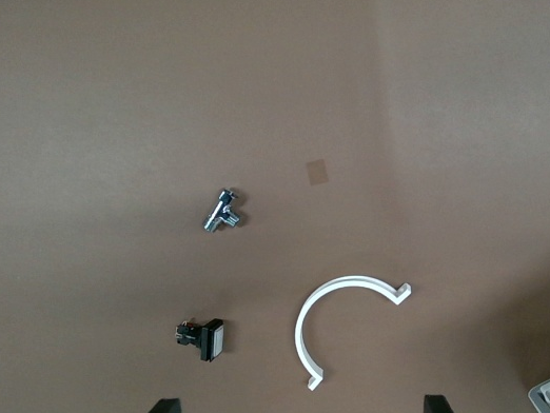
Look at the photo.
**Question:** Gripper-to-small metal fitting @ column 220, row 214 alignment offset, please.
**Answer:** 13.2 cm to the left, then 7.6 cm up.

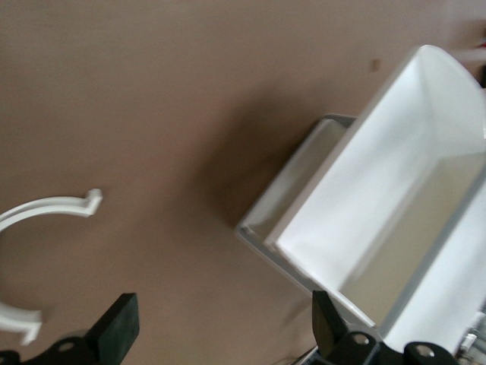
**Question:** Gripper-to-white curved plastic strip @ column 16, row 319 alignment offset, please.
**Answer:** 25.8 cm to the left, then 11.0 cm down.

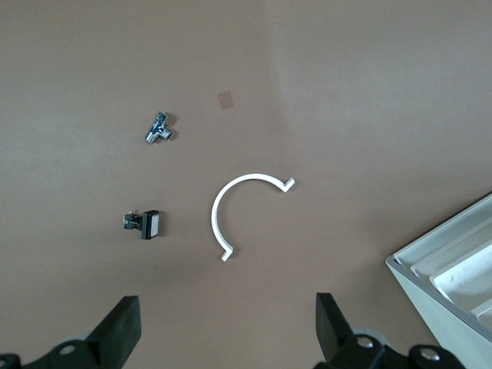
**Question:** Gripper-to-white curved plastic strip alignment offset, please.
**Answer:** 7.8 cm to the right, then 3.1 cm up.

